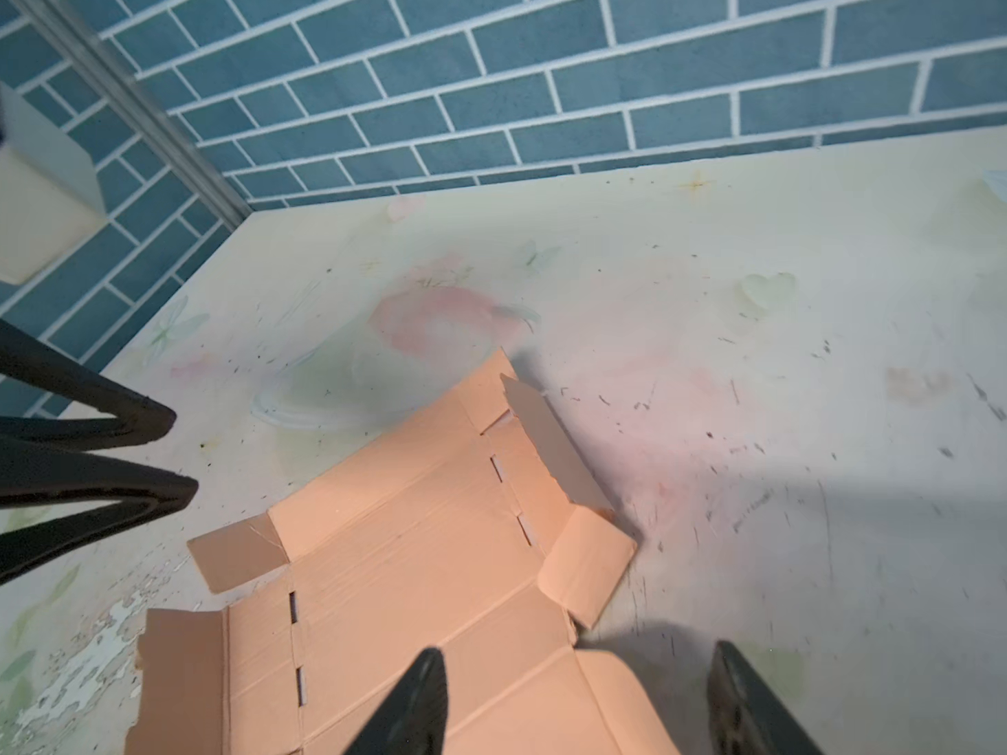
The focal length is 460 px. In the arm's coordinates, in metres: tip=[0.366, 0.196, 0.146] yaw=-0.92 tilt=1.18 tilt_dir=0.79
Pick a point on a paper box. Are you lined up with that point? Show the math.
Paper box: pixel (454, 542)
Spot straight below the gripper: (663, 740)
Error right in the picture ≈ -0.111 m
Error up in the picture ≈ 0.094 m
Picture right, in the arm's axes = (cos(yaw), sin(yaw)) = (cos(-0.92), sin(-0.92)) = (0.606, -0.796)
Picture up, in the arm's axes = (-sin(yaw), cos(yaw)) = (0.796, 0.606)
Move = error right × picture right + error up × picture up = -0.111 × (0.606, -0.796) + 0.094 × (0.796, 0.606) = (0.008, 0.145) m
Target = tip + move = (0.366, 0.196) + (0.008, 0.145) = (0.374, 0.341) m
Length of the move = √(0.008² + 0.145²) = 0.145 m
Lined up (within 0.02 m)? 0.145 ≥ 0.02, so no
